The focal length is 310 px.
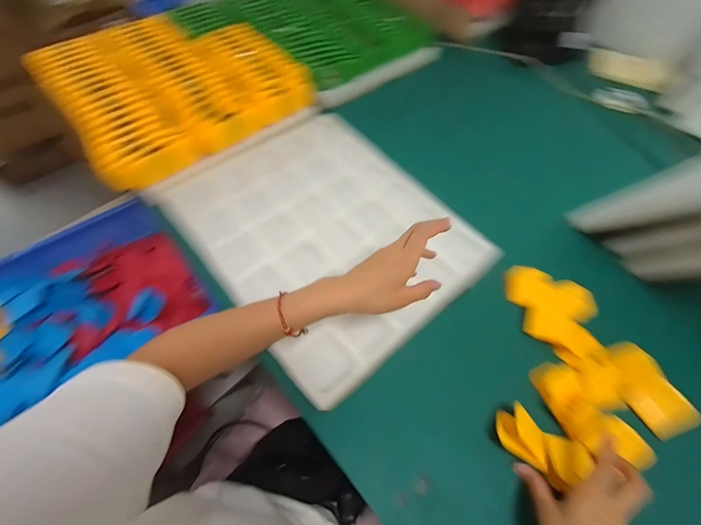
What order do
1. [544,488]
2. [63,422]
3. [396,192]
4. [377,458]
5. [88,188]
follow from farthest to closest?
[88,188] → [396,192] → [377,458] → [544,488] → [63,422]

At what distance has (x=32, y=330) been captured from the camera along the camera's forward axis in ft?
1.595

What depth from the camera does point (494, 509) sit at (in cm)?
35.6

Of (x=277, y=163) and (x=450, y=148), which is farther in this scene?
(x=450, y=148)

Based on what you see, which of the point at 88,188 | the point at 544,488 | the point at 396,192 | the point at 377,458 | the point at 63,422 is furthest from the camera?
the point at 88,188

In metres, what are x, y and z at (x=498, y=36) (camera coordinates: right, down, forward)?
(0.381, -0.584, 0.803)

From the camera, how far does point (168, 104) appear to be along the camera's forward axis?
54.2 cm

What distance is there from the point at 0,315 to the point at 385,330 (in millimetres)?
578

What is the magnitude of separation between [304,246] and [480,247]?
0.272 meters

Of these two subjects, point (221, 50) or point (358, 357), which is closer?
point (358, 357)

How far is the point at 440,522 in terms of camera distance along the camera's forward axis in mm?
356

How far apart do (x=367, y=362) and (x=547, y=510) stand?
0.779 ft

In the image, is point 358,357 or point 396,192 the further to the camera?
point 396,192

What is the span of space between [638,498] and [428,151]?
1.893ft

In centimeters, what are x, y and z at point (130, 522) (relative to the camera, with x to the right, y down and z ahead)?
(-12.8, 15.1, 18.1)

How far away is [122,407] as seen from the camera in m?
0.226

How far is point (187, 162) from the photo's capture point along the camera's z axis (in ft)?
1.752

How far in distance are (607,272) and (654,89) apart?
489 mm

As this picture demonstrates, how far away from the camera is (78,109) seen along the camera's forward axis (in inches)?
20.43

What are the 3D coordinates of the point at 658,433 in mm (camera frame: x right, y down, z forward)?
(384, 213, 388)

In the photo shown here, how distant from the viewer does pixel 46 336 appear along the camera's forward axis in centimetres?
48.7

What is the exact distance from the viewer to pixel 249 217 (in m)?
0.509

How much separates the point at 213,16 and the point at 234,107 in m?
0.330
